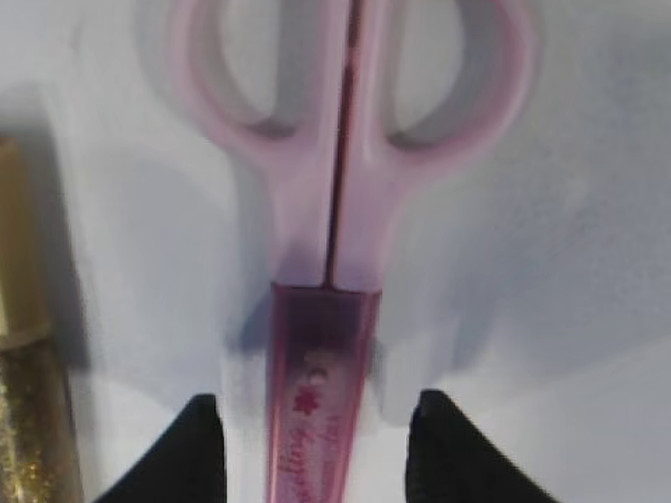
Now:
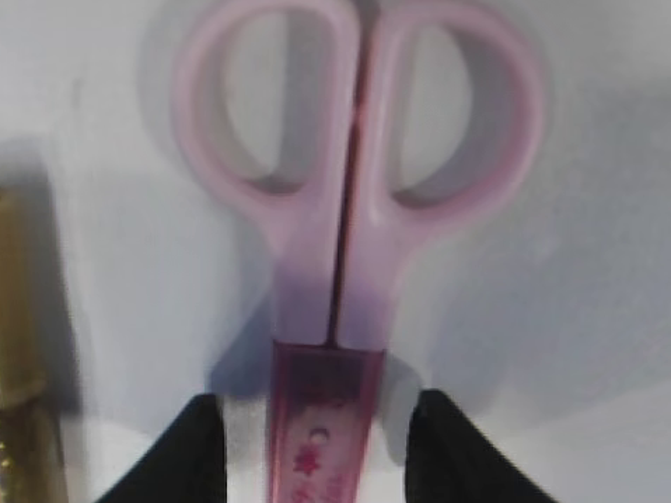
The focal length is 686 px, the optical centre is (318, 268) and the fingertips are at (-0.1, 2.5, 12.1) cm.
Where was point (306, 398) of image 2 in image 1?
[305, 340]
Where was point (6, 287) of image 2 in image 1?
[12, 231]
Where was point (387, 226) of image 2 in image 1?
[381, 169]
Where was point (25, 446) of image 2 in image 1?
[34, 387]
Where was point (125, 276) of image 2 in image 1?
[127, 223]
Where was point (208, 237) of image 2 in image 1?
[207, 183]
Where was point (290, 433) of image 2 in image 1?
[290, 374]
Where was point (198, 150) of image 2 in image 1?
[195, 95]
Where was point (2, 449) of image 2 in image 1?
[11, 388]
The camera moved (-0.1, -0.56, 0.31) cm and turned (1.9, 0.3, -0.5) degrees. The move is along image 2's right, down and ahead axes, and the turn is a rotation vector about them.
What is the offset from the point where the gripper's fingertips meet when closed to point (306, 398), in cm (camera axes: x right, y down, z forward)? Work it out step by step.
Same point in image 1: (305, 340)
Lens distortion: small
Corrected for the turn = (305, 340) rotated by (-1.9, -0.3, 0.5) degrees = (301, 363)
Parallax in y = 363 - 398 = -35 px
Pixels from centre = 363 - 268 = 95 px
Depth = (focal length * move down - pixels from centre * move ahead) / parallax = (686 * (-0.56) - 95 * 0.31) / (-35) = (-384.16 - 29.45) / (-35) = -413.61 / (-35) = 11.8 cm
Right of the camera = (x - centre x) * depth / focal length = (306 - 318) * 11.8 / 686 = -0.2 cm
Down from the camera = (y - centre y) * depth / focal length = (398 - 268) * 11.8 / 686 = 2.2 cm
From the fingertips = (right, down, depth) - fingertips = (-0.2, 2.2, 11.8) - (-0.1, 2.5, 12.1) = (-0.1, -0.3, -0.3) cm
Between the fingers? yes
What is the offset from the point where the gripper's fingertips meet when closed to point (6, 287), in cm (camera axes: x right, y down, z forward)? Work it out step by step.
Same point in image 1: (12, 231)
Lens distortion: small
Corrected for the turn = (12, 231) rotated by (-1.9, -0.3, 0.5) degrees = (8, 251)
Parallax in y = 251 - 287 = -36 px
Pixels from centre = 251 - 268 = -17 px
Depth = (focal length * move down - pixels from centre * move ahead) / parallax = (686 * (-0.56) - (-17) * 0.31) / (-36) = (-384.16 - (-5.27)) / (-36) = -378.89 / (-36) = 10.5 cm
Right of the camera = (x - centre x) * depth / focal length = (6 - 318) * 10.5 / 686 = -4.8 cm
Down from the camera = (y - centre y) * depth / focal length = (287 - 268) * 10.5 / 686 = 0.3 cm
From the fingertips = (right, down, depth) - fingertips = (-4.8, 0.3, 10.5) - (-0.1, 2.5, 12.1) = (-4.7, -2.2, -1.6) cm
Between the fingers? no
